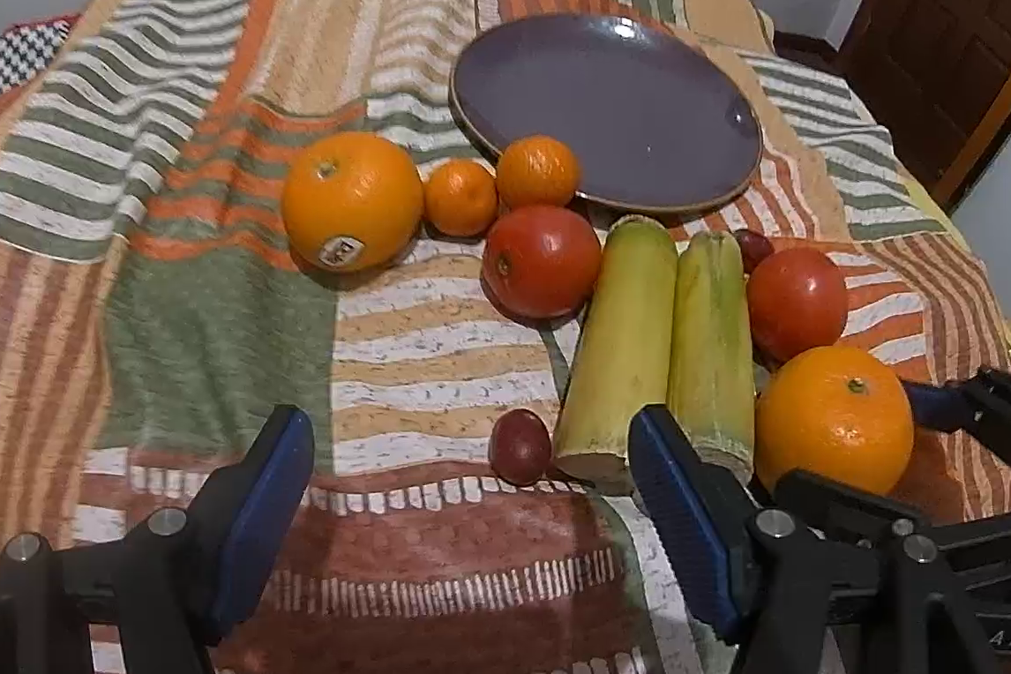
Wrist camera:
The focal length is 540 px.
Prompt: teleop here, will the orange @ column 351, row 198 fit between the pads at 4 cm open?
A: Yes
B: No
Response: B

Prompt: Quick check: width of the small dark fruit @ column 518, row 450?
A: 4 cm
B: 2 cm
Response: B

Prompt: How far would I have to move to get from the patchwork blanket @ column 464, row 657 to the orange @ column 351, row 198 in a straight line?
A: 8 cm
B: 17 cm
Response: B

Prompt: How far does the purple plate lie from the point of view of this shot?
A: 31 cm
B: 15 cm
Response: A

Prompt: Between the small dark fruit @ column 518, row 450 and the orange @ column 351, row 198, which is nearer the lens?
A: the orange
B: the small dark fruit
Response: B

